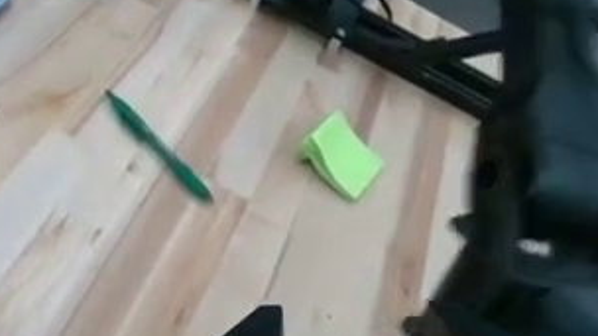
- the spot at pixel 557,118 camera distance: 0.316 m
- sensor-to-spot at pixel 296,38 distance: 0.770 m
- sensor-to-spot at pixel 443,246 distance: 0.636 m
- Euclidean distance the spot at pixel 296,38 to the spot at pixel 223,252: 0.336 m
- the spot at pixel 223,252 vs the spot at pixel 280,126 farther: The spot at pixel 280,126
